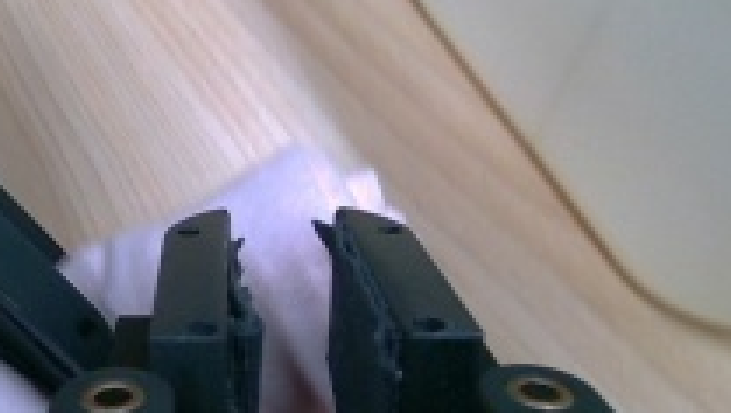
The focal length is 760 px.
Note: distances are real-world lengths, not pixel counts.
| the point at column 634, row 162–the point at column 375, row 344 distance | 9.5 cm. |
| the point at column 445, row 341 depth estimate | 7.0 cm. |
| distance between the point at column 239, row 54 and the point at column 445, row 341 | 13.2 cm. |
| camera range to the point at column 239, row 54 | 18.6 cm. |
| lens-to-point at column 197, row 26 distance | 18.8 cm. |
